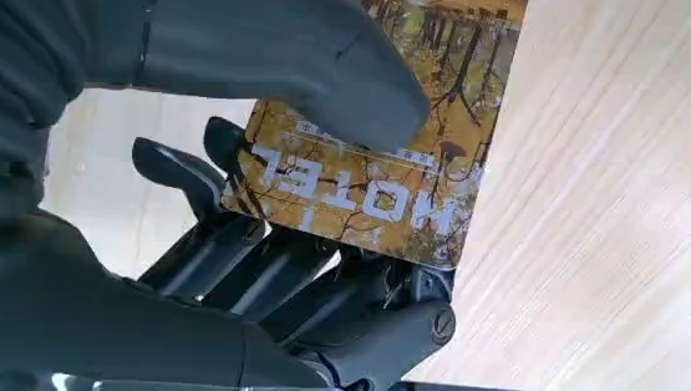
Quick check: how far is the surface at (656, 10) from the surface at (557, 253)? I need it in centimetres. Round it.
14
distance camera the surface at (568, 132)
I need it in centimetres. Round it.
23
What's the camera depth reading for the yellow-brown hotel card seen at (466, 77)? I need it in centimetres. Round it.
12
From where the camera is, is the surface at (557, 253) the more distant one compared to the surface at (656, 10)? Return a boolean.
true
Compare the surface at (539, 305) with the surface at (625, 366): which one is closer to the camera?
surface at (539, 305)
